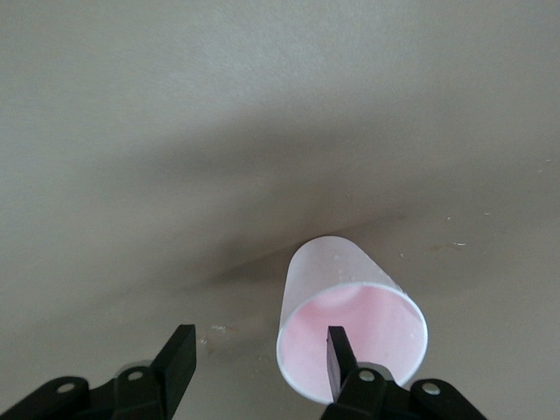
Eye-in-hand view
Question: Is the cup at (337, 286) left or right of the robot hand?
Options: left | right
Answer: right

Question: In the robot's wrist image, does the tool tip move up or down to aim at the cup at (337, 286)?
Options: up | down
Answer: up

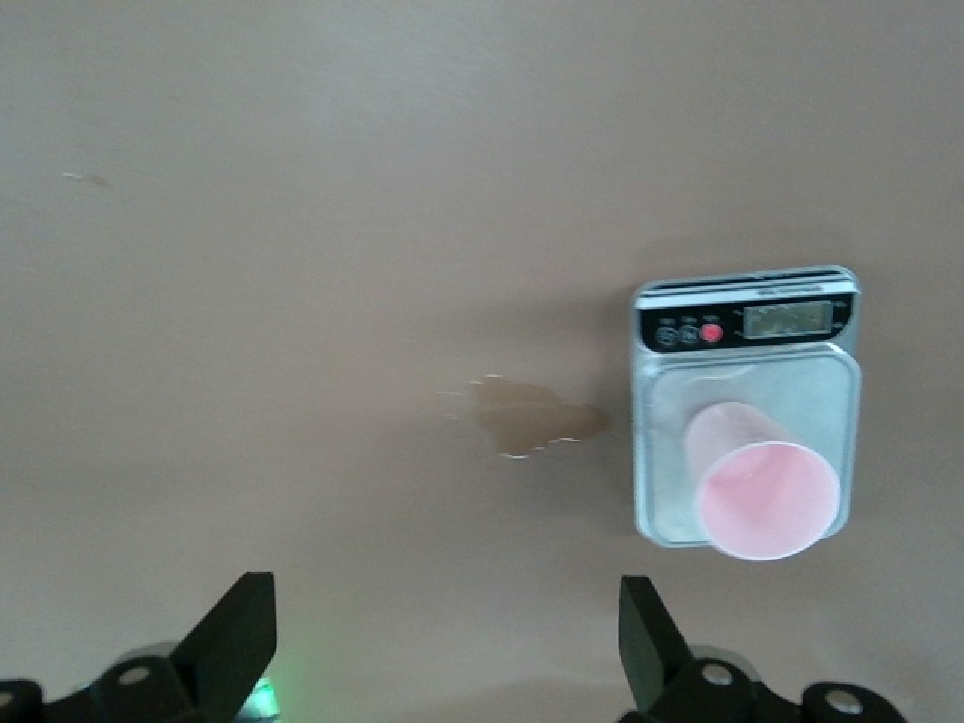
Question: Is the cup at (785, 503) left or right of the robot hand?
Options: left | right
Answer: right

